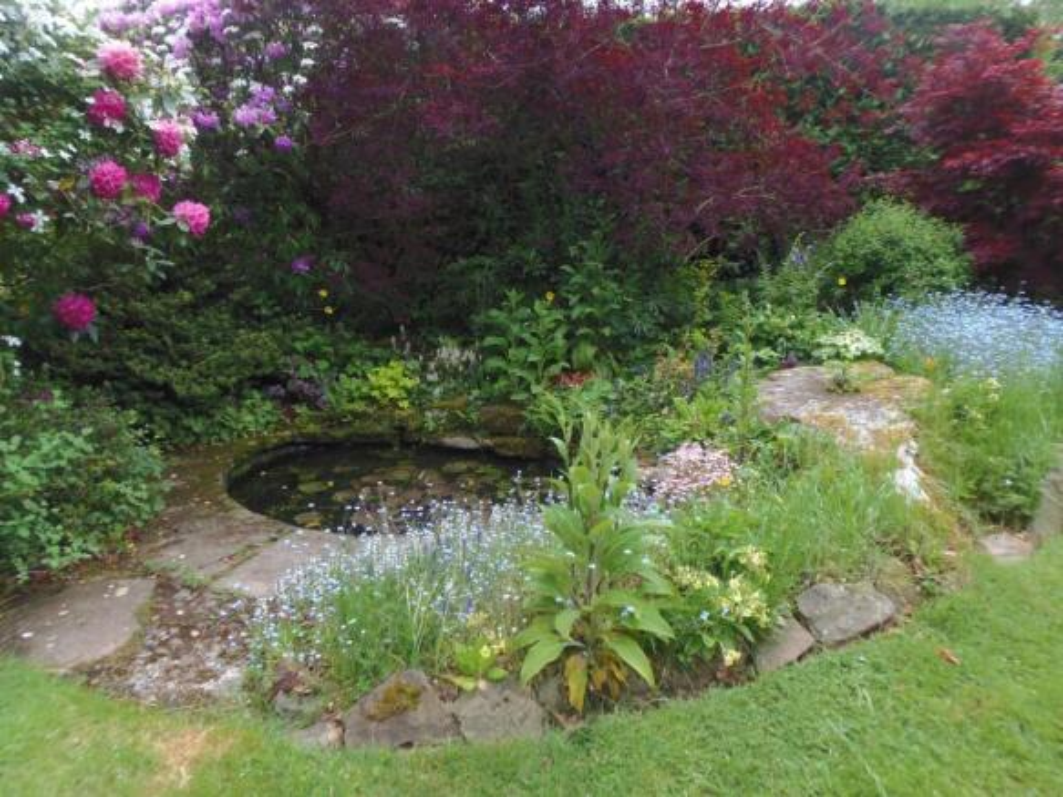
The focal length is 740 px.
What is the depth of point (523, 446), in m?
4.63
